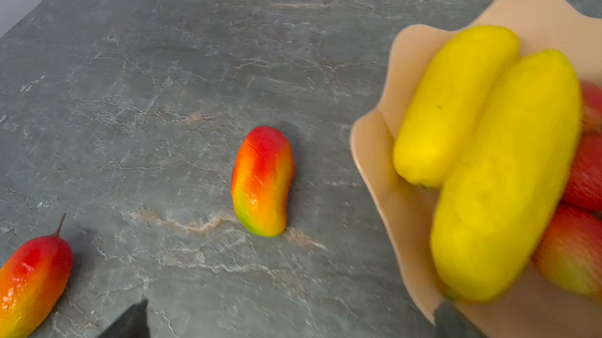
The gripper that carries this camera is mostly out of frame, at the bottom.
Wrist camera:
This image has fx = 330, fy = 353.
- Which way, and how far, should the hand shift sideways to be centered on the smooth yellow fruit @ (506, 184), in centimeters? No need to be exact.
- Right by 10 cm.
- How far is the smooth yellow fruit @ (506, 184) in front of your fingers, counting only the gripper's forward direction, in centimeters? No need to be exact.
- 6 cm.
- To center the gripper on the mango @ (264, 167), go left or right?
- Left.
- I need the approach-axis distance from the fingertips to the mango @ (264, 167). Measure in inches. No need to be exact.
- 6 in.
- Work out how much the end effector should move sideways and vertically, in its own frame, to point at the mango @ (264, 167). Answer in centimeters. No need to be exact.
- Left by 2 cm, then down by 4 cm.
